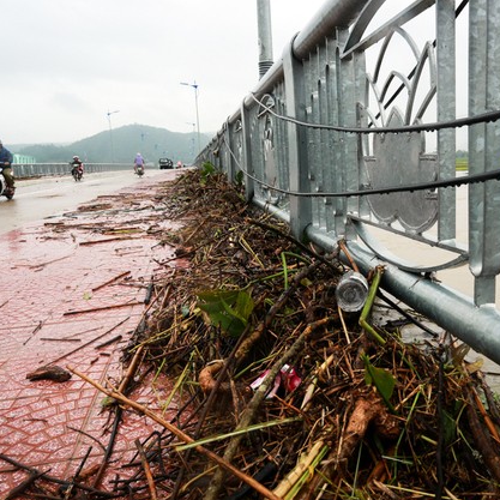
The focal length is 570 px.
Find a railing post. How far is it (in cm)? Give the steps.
Position in the image: (296, 144)
Opposite edges: (289, 50), (299, 238)
Apparent size = √((299 - 289)² + (238 - 50)²) = 188 px
Physical size ≈ 87.0 cm
Distance from the camera = focal length · physical size / apparent size = 570 · 87.0 / 188 = 263.8 cm
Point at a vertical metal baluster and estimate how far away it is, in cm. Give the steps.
Position in the image: (344, 139)
Opposite edges: (344, 29), (344, 235)
Apparent size = 235 - 29 = 206 px
Physical size ≈ 76.8 cm
Distance from the camera = focal length · physical size / apparent size = 570 · 76.8 / 206 = 212.5 cm
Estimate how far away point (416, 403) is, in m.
1.407
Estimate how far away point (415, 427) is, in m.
1.348
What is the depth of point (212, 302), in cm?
167.3
